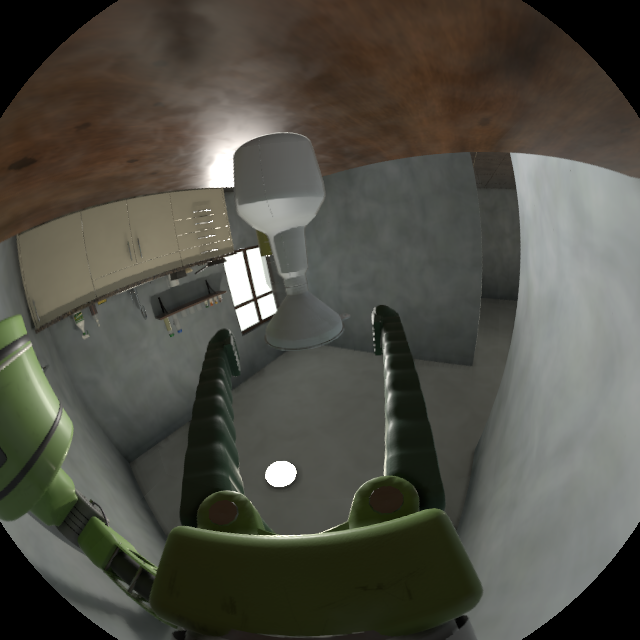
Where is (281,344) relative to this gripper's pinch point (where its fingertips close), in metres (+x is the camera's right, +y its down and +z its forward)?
(-0.025, 0.011, 0.013)

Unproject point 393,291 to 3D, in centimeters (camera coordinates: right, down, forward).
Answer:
(95.6, -37.1, 284.6)

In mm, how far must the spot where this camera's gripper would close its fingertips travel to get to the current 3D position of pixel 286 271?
72

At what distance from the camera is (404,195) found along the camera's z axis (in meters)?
2.266

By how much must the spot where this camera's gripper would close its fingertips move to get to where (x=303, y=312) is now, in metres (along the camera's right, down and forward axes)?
(-0.002, -0.024, 0.016)

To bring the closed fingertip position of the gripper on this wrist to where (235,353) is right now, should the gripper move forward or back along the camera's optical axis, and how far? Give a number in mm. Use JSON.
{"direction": "back", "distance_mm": 35}

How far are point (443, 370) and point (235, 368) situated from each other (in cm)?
304.1

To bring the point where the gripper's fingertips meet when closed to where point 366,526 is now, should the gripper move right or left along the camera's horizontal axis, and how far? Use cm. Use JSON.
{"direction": "right", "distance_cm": 2.7}

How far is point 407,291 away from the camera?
2.736 metres

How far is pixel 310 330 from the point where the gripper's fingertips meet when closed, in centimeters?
1.2

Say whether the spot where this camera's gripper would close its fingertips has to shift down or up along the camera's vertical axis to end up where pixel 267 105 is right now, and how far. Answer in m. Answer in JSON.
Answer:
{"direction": "up", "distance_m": 0.179}

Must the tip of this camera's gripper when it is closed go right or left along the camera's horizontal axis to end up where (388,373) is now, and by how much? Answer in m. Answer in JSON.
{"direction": "right", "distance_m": 0.054}

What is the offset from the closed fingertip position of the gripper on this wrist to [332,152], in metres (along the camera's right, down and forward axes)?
(0.033, -0.240, 0.016)

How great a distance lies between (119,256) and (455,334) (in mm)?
3646

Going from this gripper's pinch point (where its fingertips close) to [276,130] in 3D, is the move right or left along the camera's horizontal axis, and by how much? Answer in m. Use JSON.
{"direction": "left", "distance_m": 0.025}

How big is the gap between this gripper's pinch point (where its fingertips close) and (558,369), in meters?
0.799

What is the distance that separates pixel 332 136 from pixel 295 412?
2.606 metres

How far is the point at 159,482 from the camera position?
4.905 ft

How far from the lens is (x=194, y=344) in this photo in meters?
2.509

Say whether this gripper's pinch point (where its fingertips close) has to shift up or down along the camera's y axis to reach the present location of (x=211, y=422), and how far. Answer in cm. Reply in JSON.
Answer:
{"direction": "down", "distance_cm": 3.2}
